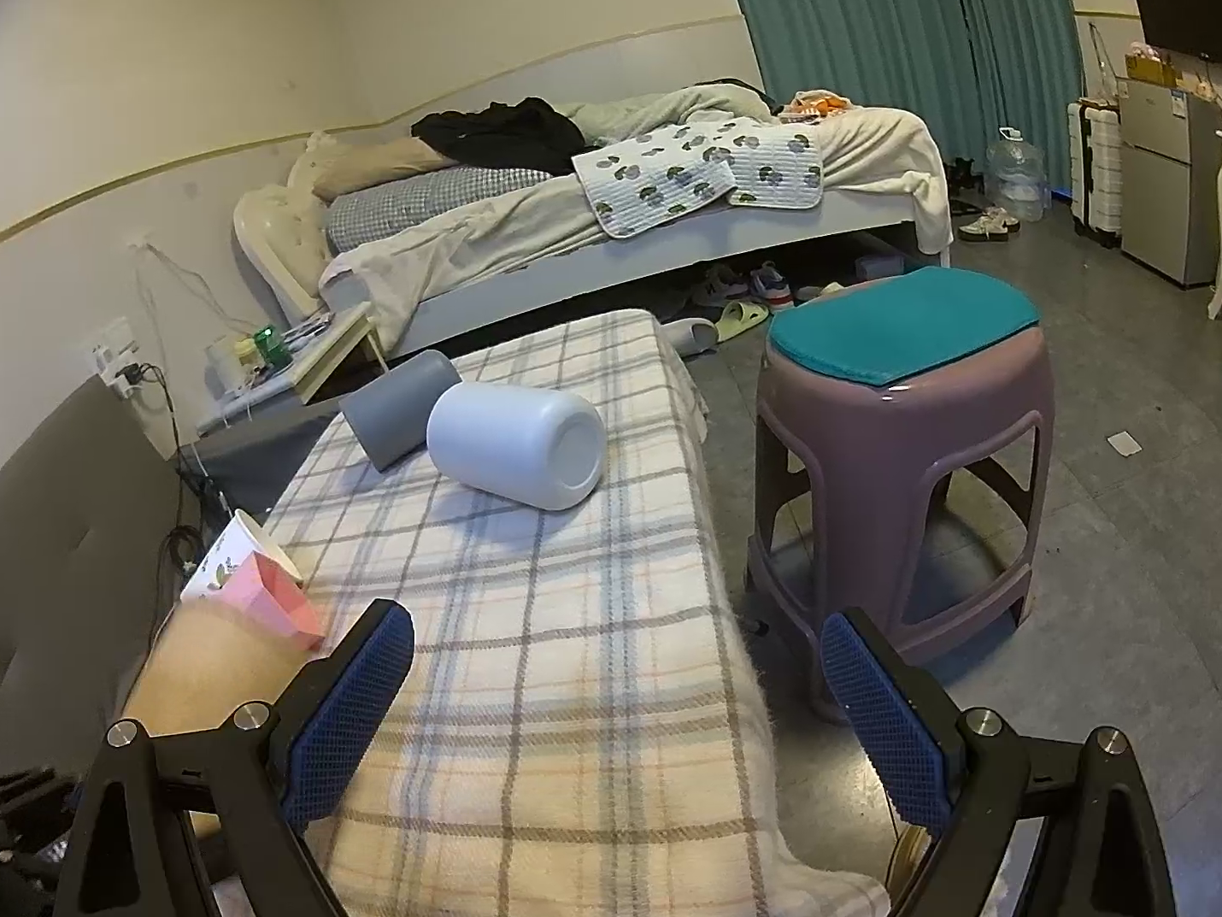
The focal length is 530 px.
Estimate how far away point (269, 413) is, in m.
1.007
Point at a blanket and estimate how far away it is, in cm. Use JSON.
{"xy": [560, 808], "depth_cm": 17.1}
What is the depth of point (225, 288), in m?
1.179
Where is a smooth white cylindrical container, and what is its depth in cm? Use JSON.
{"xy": [526, 445], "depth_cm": 28.3}
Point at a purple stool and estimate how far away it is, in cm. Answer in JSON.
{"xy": [878, 453], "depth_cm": 42.2}
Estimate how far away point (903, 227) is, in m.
1.499
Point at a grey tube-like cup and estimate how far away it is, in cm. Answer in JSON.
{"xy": [389, 414], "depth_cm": 40.3}
